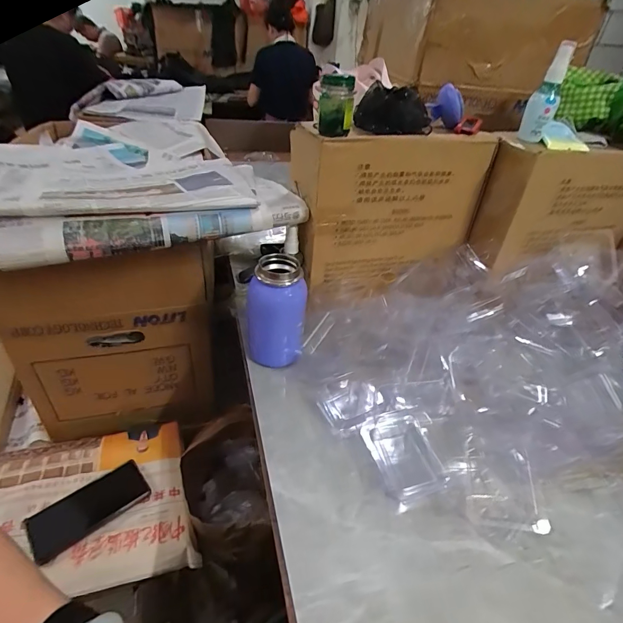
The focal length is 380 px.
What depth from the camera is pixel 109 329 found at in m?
0.632

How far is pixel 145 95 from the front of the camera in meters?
1.359

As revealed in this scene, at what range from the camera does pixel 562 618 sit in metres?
0.323

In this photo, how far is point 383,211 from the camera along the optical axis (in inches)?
22.76

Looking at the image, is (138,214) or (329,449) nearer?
(329,449)

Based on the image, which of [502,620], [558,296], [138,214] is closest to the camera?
[502,620]

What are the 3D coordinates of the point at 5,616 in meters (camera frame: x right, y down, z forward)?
(-0.205, 0.205, 0.256)

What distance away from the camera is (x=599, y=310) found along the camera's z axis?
589 mm

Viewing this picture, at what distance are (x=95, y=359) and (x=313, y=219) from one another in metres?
0.448

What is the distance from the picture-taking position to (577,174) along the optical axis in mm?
562

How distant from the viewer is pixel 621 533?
0.385 meters

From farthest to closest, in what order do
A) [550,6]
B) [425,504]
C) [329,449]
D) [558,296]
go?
1. [550,6]
2. [558,296]
3. [329,449]
4. [425,504]

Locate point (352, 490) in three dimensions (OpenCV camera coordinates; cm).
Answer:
(4.2, 18.4, 39.2)

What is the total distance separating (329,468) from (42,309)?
0.486 meters

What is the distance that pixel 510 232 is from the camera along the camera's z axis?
0.590 m

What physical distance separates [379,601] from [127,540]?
43.9cm

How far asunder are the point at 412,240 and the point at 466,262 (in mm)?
91

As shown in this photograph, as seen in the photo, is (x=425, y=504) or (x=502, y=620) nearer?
(x=502, y=620)

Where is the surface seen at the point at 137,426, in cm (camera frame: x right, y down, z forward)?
(-35.8, 23.7, 78.6)

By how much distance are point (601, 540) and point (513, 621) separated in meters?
0.137

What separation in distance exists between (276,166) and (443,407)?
1.159 meters

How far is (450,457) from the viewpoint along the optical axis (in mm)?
426
